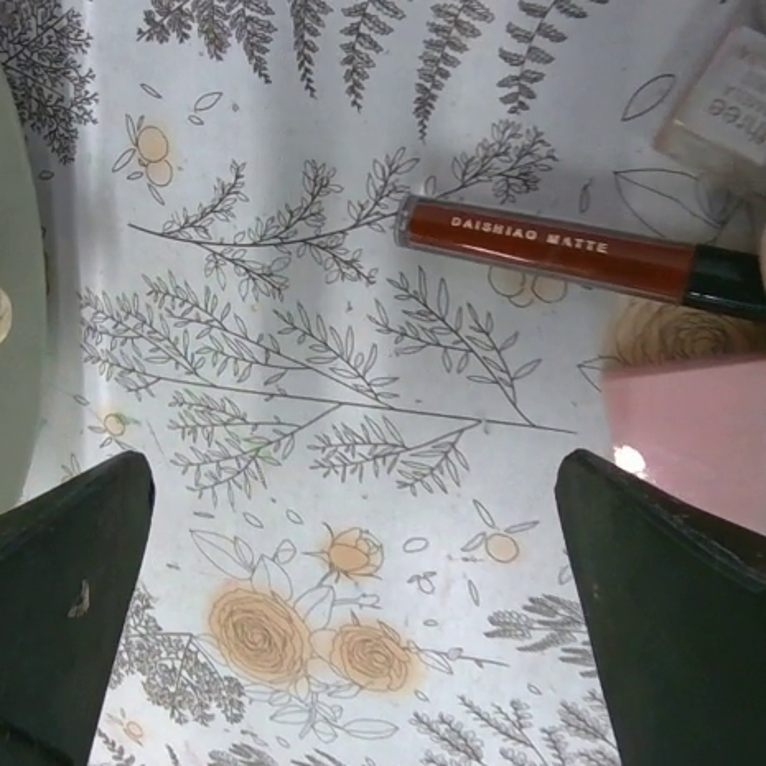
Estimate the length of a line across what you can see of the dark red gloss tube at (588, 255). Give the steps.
Actual size ≈ 1.2 cm
Edge pixels: (583, 282), (594, 228)
Apparent size = √((594 − 583)² + (282 − 228)²) = 55 px
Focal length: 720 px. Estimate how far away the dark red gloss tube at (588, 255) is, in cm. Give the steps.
Distance from the camera = focal length × actual size / apparent size = 720 × 1.2 / 55 = 15.7 cm
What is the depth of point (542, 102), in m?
0.160
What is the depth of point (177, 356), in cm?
22.1
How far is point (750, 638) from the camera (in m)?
0.076
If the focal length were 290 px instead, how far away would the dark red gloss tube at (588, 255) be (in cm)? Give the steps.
Distance from the camera = focal length × actual size / apparent size = 290 × 1.2 / 55 = 6.3 cm
